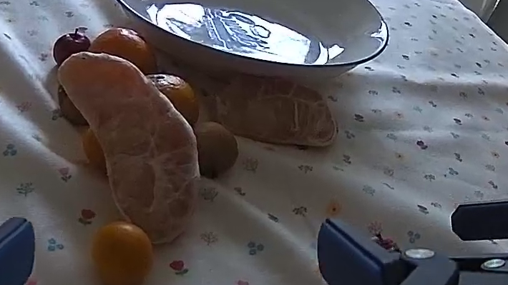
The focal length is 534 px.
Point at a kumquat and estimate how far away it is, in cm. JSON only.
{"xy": [122, 255], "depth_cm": 19.9}
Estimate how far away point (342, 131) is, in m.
0.316
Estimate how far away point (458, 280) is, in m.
0.086
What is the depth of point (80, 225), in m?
0.225
